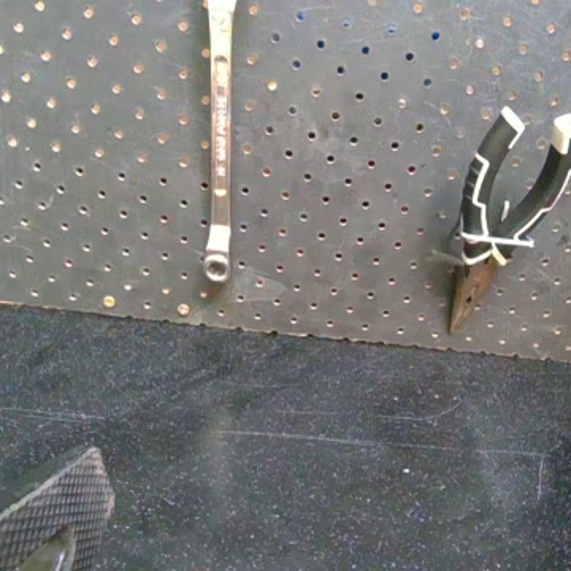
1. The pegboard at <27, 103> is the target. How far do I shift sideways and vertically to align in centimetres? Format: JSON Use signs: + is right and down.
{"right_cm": -20.4, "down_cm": -3.6}
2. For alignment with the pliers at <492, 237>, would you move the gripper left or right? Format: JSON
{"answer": "right"}
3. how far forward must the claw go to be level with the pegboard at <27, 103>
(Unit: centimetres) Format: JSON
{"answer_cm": 23.8}
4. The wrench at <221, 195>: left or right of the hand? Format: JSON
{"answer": "left"}
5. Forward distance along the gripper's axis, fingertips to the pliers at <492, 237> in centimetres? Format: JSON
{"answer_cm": 22.7}
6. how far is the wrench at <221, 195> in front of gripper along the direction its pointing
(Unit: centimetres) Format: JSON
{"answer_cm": 24.4}
